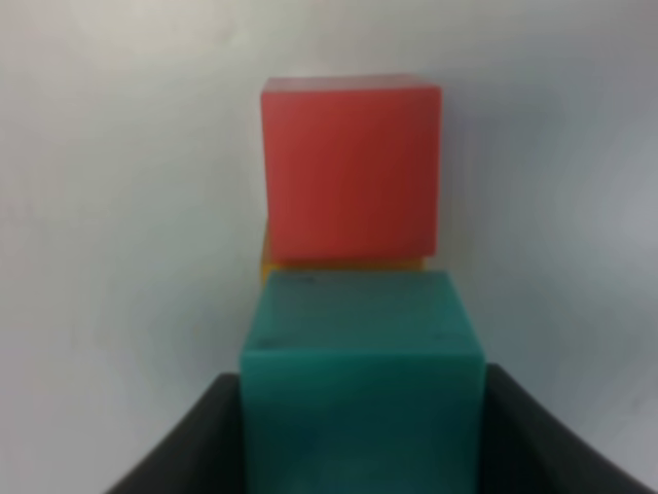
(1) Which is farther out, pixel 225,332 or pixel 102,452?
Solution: Pixel 225,332
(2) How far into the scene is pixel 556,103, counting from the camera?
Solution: 178 mm
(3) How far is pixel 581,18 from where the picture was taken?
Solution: 171 mm
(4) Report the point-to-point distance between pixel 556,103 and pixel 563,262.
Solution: 49 mm
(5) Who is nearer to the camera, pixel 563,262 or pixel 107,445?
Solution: Pixel 107,445
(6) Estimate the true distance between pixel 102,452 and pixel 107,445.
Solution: 2 mm
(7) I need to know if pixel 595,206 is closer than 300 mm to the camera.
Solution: Yes
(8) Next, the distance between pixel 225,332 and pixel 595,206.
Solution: 118 mm
